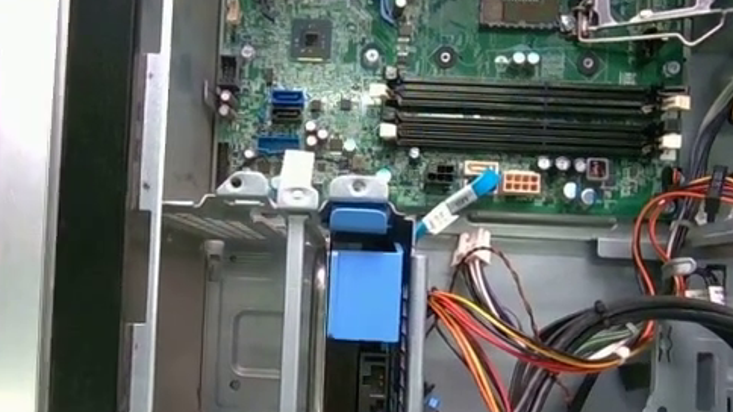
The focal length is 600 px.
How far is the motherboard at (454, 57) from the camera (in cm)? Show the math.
Physical size ≈ 24.2 cm
Edge pixels: (222, 55), (684, 60)
Apparent size = √((684 - 222)² + (60 - 55)²) = 462 px
Distance from the camera = focal length × physical size / apparent size = 600 × 24.2 / 462 = 31.4 cm
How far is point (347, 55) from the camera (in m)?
0.318
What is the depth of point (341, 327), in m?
0.176
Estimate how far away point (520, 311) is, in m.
0.322
